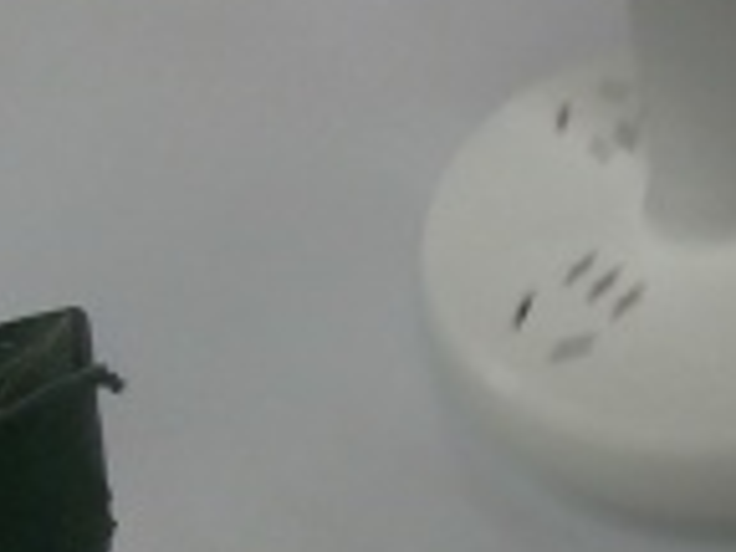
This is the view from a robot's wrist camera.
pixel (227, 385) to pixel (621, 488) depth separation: 6.2 cm
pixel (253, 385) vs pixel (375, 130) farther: pixel (375, 130)
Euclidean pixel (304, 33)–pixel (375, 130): 5.7 cm
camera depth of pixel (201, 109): 32.8 cm
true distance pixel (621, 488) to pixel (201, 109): 18.5 cm
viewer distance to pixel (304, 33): 34.4 cm
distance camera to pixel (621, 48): 30.3 cm
